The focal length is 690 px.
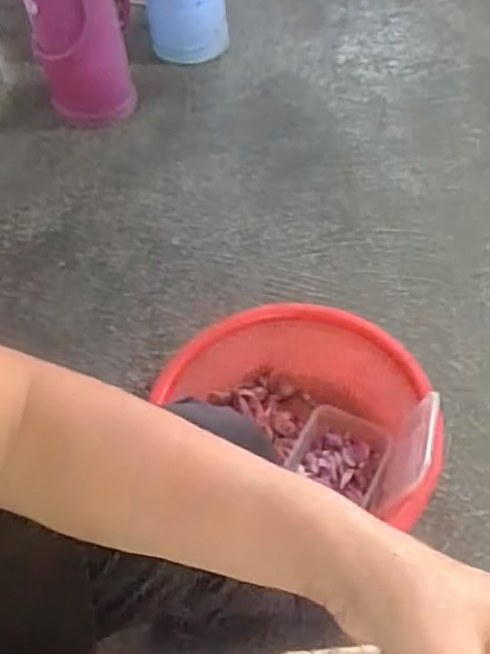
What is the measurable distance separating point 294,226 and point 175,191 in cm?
23.4

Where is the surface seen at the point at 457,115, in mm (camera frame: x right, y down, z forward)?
(409, -409, 1270)

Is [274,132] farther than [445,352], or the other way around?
[274,132]

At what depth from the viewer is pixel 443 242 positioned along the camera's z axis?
1.102 metres

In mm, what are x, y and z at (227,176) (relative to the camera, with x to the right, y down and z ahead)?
(-29, -272, 1235)

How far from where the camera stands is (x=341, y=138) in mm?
1270

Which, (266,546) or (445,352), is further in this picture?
(445,352)

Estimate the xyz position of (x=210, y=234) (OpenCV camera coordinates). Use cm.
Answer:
(-5.5, -15.7, 115.8)

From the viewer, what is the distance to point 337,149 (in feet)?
4.119

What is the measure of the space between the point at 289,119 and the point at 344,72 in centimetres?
20.2

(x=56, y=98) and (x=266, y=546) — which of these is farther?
(x=56, y=98)

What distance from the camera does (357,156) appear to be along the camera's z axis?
1.237 m

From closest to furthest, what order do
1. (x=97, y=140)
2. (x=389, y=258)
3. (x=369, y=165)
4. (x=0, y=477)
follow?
(x=0, y=477) → (x=389, y=258) → (x=369, y=165) → (x=97, y=140)

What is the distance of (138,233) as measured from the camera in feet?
3.857

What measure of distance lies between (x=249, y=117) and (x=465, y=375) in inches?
27.13

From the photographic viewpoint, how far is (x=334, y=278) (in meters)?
1.084

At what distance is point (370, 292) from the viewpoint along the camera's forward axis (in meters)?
1.057

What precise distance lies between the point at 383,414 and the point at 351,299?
197 mm

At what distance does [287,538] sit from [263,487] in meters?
0.026

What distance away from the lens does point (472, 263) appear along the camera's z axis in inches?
42.08

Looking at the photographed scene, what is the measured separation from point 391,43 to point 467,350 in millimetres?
812

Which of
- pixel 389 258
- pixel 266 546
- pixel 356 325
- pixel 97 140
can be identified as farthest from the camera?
pixel 97 140

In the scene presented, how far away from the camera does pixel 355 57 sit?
1427 millimetres
